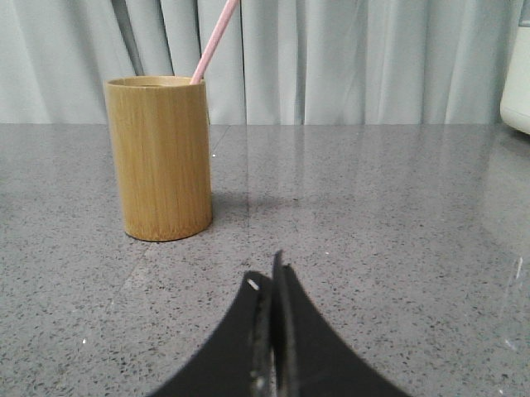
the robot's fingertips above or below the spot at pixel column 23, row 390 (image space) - Above
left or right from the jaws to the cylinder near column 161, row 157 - Left
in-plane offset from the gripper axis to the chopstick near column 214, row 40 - 1.7 inches to the left, 2.6 inches up
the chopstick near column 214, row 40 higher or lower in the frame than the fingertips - Higher
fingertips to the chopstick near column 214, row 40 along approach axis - 9.7 inches
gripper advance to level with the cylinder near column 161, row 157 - 8.4 inches
